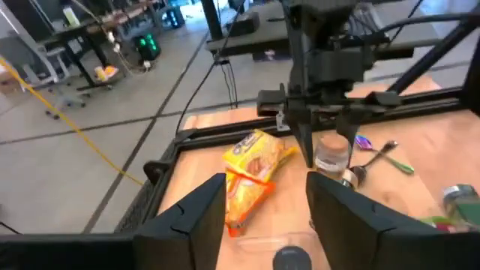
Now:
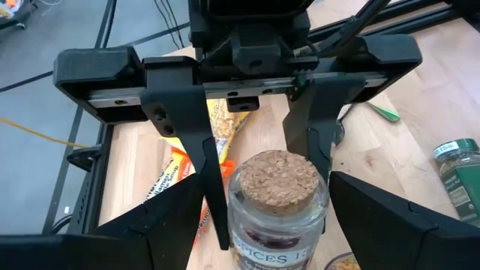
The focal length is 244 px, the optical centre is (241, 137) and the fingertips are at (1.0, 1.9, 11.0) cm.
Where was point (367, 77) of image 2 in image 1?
[374, 107]
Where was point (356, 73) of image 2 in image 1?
[370, 105]
